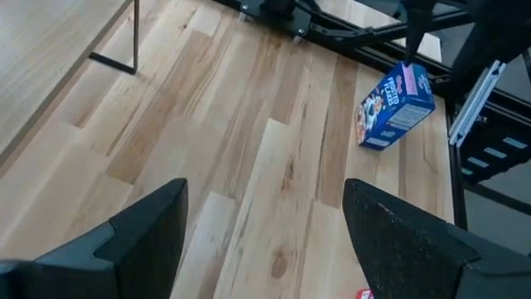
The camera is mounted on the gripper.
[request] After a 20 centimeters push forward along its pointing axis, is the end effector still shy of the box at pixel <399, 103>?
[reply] Yes
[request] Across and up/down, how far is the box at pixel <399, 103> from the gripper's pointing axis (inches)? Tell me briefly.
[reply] Go 7.9 inches right and 2.3 inches down.
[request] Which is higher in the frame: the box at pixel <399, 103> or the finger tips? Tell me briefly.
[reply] In the frame, the box at pixel <399, 103> appears higher than the finger tips.
